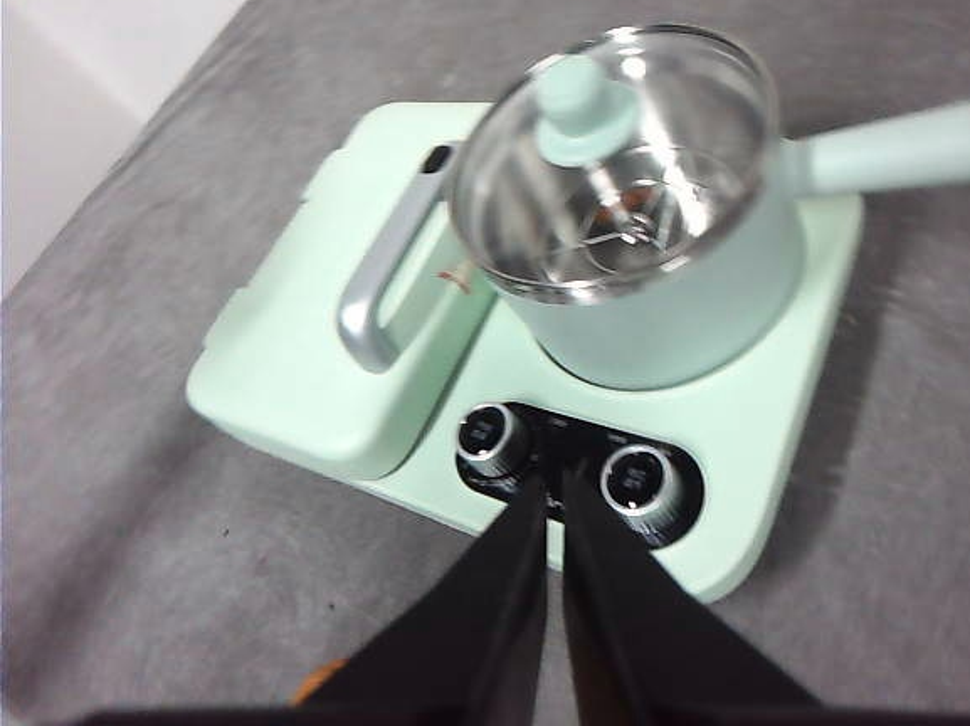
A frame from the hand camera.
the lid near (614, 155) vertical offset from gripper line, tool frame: up: 2.0 cm
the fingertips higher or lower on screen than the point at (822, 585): higher
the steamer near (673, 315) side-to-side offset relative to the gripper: right: 5.1 cm
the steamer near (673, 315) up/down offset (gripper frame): down: 4.2 cm
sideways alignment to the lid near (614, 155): right: 2.7 cm
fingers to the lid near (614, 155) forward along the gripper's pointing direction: 22.8 cm
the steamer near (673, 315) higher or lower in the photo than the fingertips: higher
